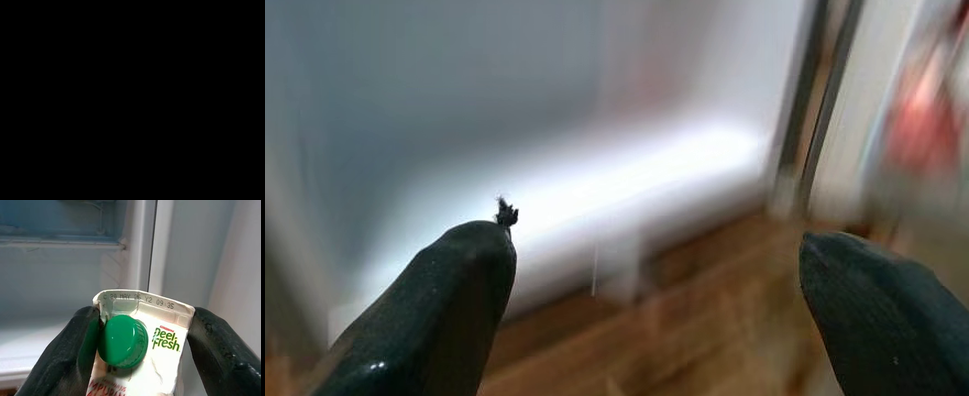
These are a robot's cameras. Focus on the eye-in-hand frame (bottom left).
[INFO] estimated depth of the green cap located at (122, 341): 3.3 inches
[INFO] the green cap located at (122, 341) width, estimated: 1.1 inches
